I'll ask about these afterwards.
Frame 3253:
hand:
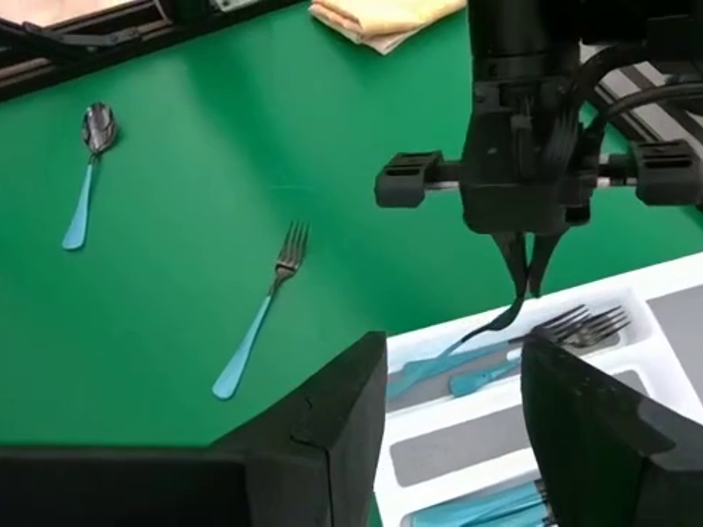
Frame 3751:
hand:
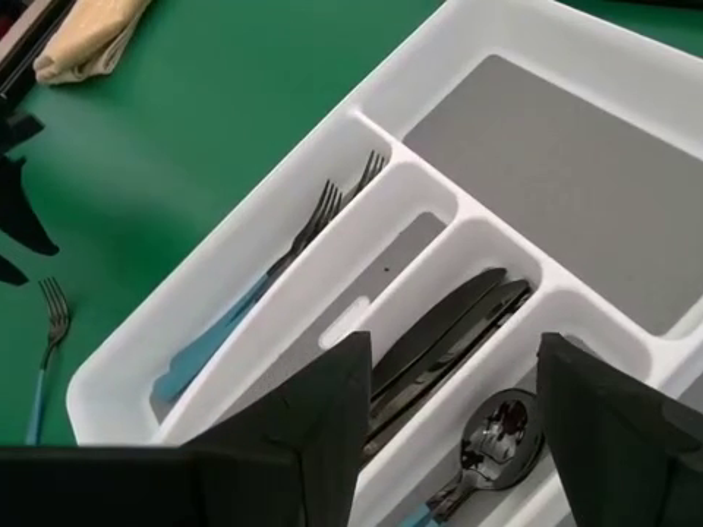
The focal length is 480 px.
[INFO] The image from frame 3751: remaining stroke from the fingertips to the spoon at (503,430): 84 millimetres.
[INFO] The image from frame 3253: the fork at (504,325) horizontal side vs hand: Right.
